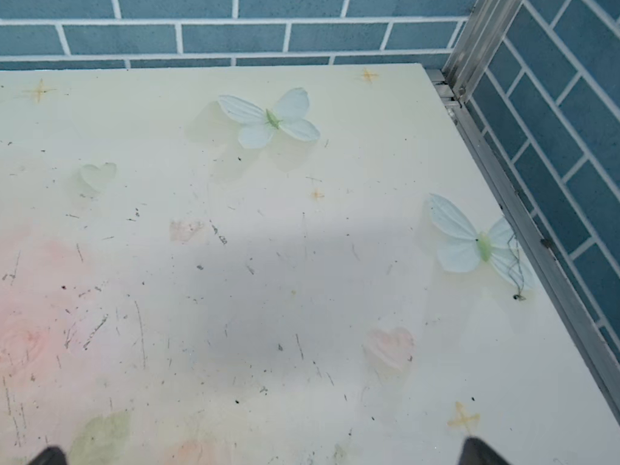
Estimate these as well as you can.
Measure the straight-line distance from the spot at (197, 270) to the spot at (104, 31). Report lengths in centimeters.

They're about 28.7 cm apart.

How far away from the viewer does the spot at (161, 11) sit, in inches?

16.8 in or so.

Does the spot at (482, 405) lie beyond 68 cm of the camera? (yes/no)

No

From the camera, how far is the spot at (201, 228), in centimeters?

I'd estimate 36.0 cm.

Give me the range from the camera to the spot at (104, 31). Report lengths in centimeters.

Approximately 42.7 cm.

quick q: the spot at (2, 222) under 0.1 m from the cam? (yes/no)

No

